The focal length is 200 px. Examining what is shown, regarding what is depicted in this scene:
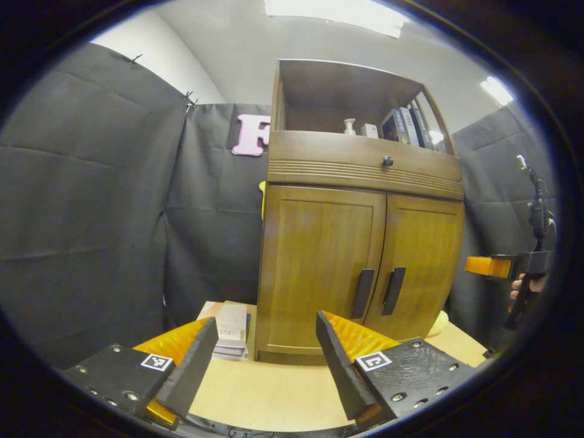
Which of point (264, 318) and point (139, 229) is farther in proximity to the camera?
point (139, 229)

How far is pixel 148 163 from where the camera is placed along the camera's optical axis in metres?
0.763

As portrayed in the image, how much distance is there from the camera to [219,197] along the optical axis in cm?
103.7

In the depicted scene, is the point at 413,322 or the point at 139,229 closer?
the point at 413,322

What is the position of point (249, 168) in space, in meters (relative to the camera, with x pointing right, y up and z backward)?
(-0.246, 0.336, -1.084)

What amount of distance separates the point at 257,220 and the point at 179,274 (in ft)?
1.926

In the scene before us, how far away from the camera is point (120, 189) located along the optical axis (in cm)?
60.2

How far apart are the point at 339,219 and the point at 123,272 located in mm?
897

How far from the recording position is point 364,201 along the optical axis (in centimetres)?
46.0

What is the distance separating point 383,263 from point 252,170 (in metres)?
0.904

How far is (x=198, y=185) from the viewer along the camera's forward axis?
1014 millimetres

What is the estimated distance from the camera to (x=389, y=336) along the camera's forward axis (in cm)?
46.4

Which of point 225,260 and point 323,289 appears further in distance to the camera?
point 225,260

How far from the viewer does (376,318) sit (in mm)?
460

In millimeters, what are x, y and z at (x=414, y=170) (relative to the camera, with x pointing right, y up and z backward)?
(348, 153, -450)

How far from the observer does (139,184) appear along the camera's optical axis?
71.2 centimetres

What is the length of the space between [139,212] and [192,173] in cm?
42.5
